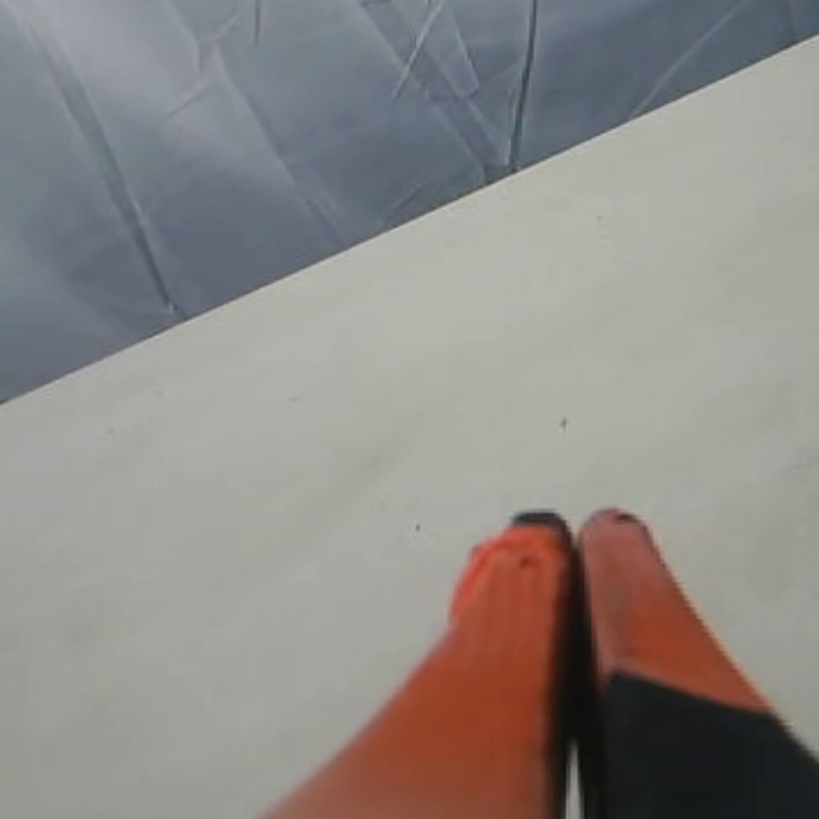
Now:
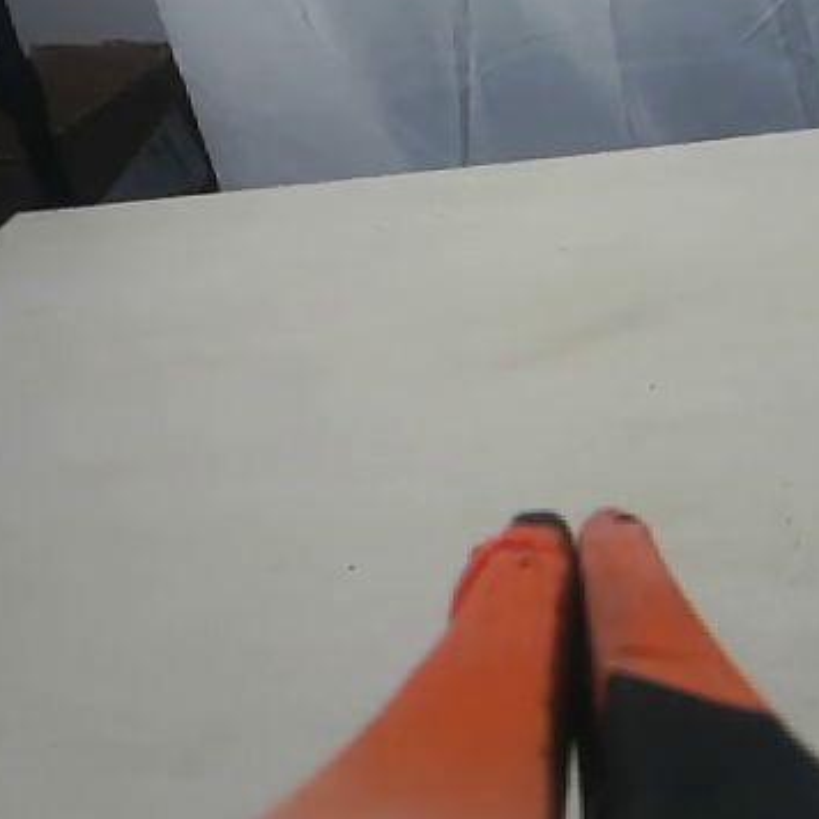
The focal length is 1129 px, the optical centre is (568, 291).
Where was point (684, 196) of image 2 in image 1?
[388, 301]
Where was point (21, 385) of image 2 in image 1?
out of view
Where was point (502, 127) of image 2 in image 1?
[191, 254]
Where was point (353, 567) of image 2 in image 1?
out of view
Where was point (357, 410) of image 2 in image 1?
[156, 651]
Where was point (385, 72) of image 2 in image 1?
[52, 245]
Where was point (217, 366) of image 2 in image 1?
[0, 650]
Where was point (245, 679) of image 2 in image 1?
out of view
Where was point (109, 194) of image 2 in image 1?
out of view
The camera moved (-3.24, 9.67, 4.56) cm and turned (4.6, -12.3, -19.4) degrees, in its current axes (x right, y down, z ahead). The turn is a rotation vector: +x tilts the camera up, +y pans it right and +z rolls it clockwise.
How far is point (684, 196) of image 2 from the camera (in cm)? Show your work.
Match in image 1: (388, 301)
Lens distortion: small
With the camera's turn undone = (388, 301) rotated by (-4.6, 12.3, 19.4) degrees = (619, 371)
Disparity in y = 371 - 196 = 175 px
Pixels from centre = 371 - 291 = 80 px
Depth = (focal length × move down - pixels from centre × move ahead) / disparity = (1129 × 9.67 - 80 × 4.56) / 175 = (10917.43 - 364.8) / 175 = 10552.63 / 175 = 60.3 cm
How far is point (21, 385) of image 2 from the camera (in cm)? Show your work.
Match in image 1: out of view, so can't triangulate
Depth by eye ≈ 52.4 cm
